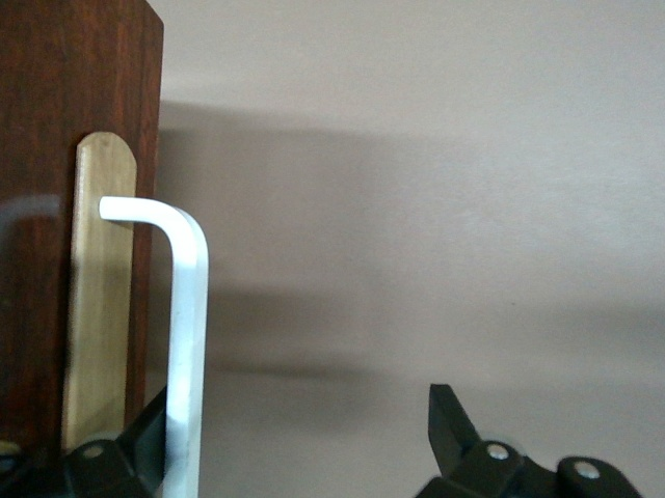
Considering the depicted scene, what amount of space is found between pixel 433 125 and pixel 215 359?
0.21 meters

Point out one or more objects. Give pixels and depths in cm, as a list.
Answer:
- pale rounded wooden strip [99, 301]: 13.5 cm
- handle bar [185, 343]: 12.7 cm

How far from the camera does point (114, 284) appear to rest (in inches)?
5.58

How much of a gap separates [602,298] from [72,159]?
11.22 inches

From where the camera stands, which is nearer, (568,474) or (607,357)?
(568,474)

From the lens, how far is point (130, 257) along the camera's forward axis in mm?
150

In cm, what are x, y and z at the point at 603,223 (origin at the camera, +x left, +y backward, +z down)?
(-16.7, -25.0, -1.9)

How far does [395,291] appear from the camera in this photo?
0.26 m

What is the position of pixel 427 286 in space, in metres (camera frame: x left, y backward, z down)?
(-0.059, -0.259, 0.021)

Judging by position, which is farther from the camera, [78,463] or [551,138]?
[551,138]

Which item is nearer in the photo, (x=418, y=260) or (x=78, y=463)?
(x=78, y=463)

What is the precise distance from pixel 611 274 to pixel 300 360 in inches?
8.05

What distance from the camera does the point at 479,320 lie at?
256mm

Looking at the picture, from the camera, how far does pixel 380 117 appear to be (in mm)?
263

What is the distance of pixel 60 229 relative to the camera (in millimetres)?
125

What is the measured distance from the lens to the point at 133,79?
0.15 m

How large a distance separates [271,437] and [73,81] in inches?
9.06

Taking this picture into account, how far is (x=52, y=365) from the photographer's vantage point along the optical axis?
0.404ft
